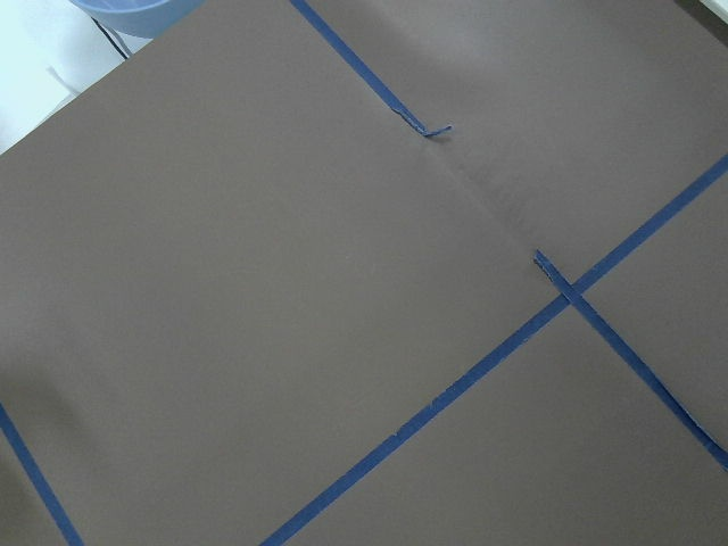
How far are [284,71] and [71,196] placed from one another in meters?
0.209

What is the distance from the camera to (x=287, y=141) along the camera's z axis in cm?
43.8

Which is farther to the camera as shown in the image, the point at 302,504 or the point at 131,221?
the point at 131,221

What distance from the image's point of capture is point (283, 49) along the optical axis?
1.497 ft

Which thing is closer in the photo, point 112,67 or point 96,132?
point 96,132

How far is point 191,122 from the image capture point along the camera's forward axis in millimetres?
450

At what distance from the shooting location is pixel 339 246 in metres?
0.416

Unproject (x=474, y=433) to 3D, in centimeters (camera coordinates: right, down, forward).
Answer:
(7.9, 11.3, 37.8)

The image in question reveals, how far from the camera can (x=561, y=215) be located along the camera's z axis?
0.405 meters

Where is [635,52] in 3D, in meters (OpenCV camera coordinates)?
(0.219, -0.181, 0.427)

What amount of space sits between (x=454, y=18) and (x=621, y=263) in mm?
244

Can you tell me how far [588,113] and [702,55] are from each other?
10.4 cm

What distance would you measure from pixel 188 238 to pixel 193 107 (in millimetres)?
116

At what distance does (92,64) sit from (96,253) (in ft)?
0.882

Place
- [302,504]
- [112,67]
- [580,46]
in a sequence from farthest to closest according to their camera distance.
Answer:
[112,67], [580,46], [302,504]

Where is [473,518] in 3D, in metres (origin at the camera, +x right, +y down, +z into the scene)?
(0.076, 0.168, 0.367)

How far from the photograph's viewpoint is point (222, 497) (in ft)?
1.261

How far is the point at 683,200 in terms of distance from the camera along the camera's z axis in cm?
39.9

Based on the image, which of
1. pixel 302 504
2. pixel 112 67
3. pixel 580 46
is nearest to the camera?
pixel 302 504

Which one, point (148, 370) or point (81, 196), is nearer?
point (148, 370)

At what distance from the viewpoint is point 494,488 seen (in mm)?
370

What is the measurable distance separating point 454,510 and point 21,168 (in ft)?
1.475

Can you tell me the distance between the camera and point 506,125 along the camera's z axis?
16.69 inches
